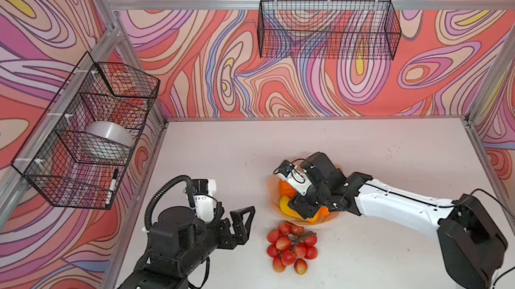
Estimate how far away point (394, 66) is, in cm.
112.7
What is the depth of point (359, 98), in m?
1.219
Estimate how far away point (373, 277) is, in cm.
86.7
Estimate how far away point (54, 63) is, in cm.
74.0
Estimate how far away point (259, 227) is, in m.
0.950
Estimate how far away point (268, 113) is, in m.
1.269
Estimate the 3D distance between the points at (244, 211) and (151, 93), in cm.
41.9
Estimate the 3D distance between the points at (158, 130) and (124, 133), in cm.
52.6
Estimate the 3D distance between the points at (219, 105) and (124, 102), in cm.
32.5
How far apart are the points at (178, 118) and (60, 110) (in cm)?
55.4
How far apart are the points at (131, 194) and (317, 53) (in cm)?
77.2
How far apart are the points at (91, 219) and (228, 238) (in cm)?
48.8
